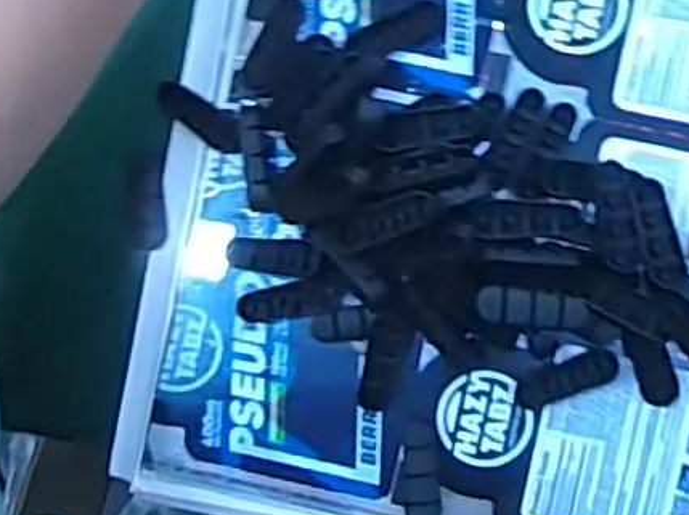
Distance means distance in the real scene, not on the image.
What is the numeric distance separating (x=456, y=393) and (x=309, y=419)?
0.069 metres

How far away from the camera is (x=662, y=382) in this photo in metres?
0.410

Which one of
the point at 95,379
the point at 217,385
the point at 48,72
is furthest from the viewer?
the point at 95,379

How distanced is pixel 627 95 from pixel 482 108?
6.6cm

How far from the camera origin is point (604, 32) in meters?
0.423

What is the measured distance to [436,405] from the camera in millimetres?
432

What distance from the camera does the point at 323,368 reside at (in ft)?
1.433

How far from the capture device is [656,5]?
419 millimetres

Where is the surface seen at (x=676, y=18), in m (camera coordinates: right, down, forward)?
(0.149, -0.107, 0.417)

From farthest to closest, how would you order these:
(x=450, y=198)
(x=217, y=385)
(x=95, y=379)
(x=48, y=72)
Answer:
(x=95, y=379) → (x=217, y=385) → (x=450, y=198) → (x=48, y=72)

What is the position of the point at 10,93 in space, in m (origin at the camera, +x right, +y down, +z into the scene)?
(-0.119, -0.059, 0.346)

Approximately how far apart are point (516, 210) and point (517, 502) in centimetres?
13.4

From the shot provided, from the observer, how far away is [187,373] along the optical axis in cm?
44.3

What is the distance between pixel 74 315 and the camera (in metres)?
0.489

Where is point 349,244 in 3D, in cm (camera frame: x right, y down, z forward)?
(0.2, -0.6, 41.5)

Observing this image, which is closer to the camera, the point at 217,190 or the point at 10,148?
the point at 10,148

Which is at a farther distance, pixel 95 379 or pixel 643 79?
pixel 95 379

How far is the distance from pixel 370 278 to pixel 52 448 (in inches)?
18.06

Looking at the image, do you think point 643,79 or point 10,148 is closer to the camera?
point 10,148

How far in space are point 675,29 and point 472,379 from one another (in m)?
0.182

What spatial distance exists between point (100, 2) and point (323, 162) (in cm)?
11.2

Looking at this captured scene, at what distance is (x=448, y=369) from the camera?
43.0cm

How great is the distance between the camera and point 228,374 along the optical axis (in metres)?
0.442
